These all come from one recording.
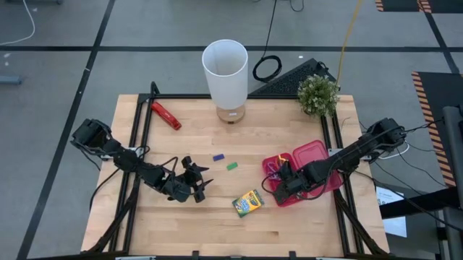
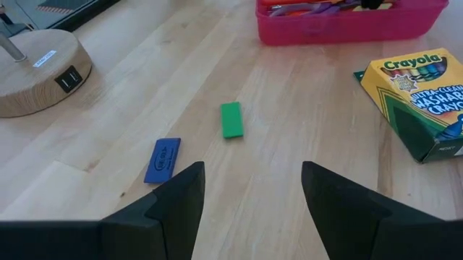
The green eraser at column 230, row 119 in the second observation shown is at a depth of 22.6 cm.
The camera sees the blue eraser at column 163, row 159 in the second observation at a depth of 20.4 cm.
